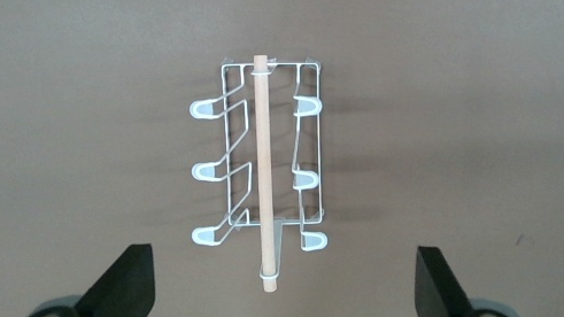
Are my finger tips less than 400 millimeters off from the wooden rod?
yes
